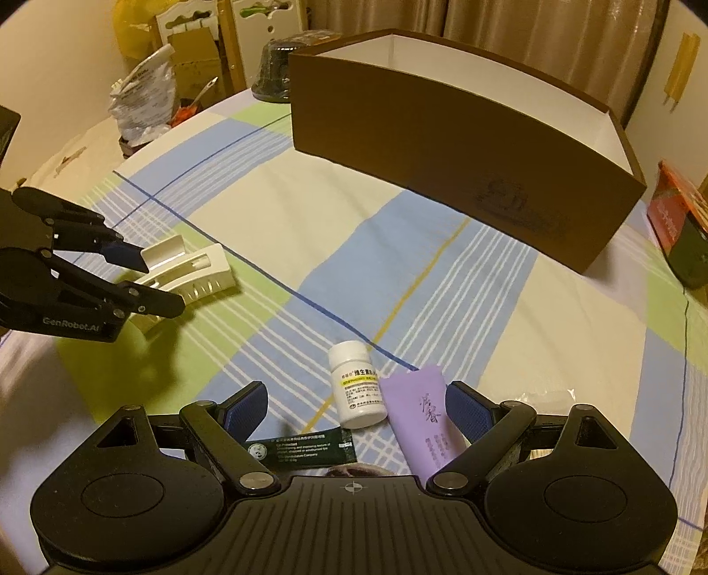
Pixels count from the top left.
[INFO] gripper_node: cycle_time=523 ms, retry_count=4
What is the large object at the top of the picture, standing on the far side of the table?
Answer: It is a brown open-topped box with a white interior.
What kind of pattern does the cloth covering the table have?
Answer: The cloth has a plaid pattern of crossing stripes and coloured blocks.
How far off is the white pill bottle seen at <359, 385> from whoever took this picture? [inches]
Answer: 6.7
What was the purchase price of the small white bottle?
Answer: The price of the bottle cannot be determined from the photo.
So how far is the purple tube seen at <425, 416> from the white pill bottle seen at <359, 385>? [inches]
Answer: 1.7
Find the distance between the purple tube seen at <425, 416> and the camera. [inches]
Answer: 6.8
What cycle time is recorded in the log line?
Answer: The recorded cycle time is 523 ms.
